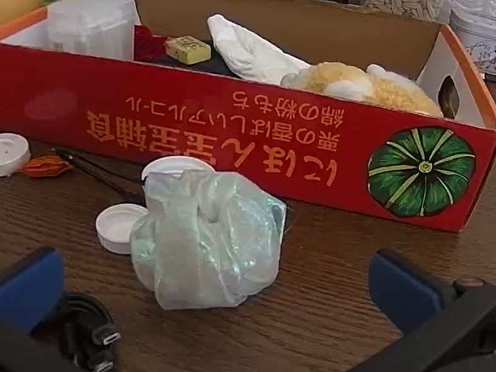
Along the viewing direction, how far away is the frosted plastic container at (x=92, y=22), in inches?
12.1
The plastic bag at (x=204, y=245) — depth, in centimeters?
17.4
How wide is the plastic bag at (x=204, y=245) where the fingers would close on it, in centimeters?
6.2
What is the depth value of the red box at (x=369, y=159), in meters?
0.243
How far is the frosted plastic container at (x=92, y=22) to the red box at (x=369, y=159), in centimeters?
20.1
